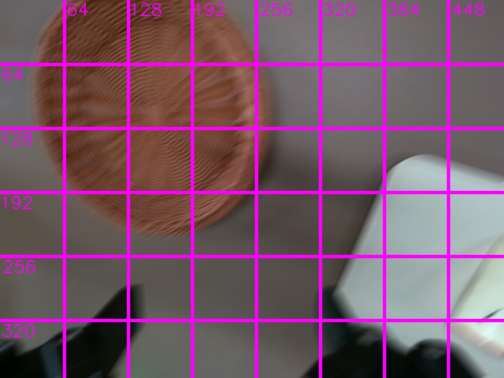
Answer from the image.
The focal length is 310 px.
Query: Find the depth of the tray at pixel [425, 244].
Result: 38.7 cm
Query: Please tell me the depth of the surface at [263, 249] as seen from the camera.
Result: 43.2 cm
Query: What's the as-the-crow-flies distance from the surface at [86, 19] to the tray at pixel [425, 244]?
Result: 48.9 cm
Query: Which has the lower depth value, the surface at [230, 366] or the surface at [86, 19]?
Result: the surface at [86, 19]
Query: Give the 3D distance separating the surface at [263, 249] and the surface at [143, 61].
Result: 29.2 cm
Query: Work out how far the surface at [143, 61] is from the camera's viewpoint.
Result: 37.9 cm
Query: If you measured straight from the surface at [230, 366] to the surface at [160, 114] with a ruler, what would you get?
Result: 41.1 cm
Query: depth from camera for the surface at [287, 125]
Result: 37.9 cm
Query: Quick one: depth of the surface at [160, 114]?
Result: 39.3 cm
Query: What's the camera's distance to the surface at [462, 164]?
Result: 35.5 cm
